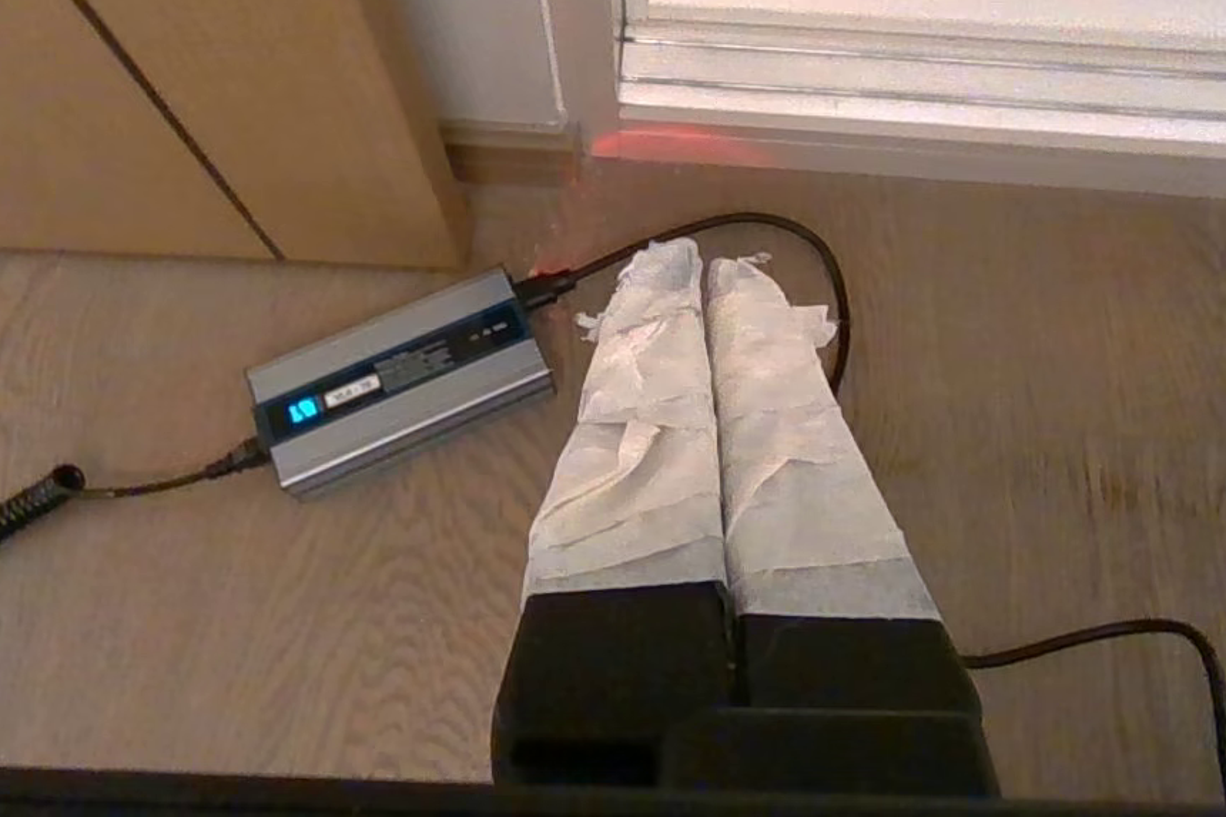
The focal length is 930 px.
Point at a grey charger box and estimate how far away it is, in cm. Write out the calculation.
Location: (384, 387)
Edge pixels: (261, 440), (530, 329)
Size in the image = √((530 − 261)² + (440 − 329)²) = 291 px
Real size ≈ 22.7 cm
Distance = focal length × real size ÷ size in the image = 930 × 22.7 ÷ 291 = 72.5 cm
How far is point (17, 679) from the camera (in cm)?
70.8
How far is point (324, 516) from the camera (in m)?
0.749
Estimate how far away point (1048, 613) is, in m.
0.691
